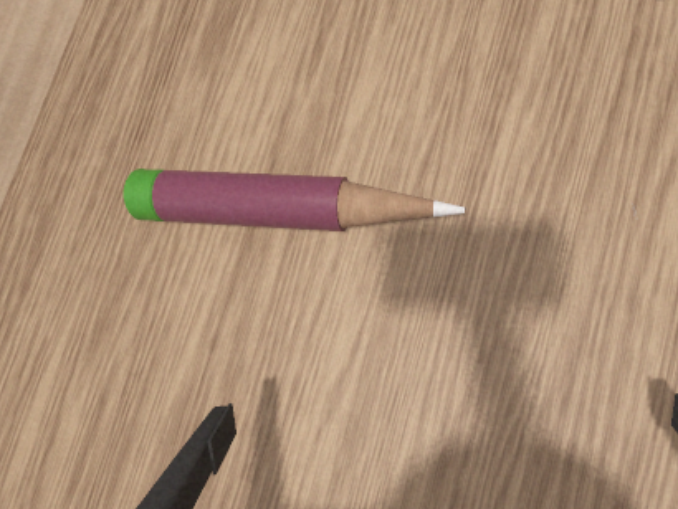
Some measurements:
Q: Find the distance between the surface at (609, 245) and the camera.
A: 6.1 in
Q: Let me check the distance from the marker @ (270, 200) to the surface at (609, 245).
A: 4.1 in
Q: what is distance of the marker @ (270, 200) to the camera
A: 6.6 in
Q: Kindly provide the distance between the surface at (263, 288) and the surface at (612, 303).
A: 4.3 in
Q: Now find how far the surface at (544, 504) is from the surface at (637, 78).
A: 5.3 in
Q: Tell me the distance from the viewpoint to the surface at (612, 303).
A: 6.0 in
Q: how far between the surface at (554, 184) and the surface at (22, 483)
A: 7.8 in
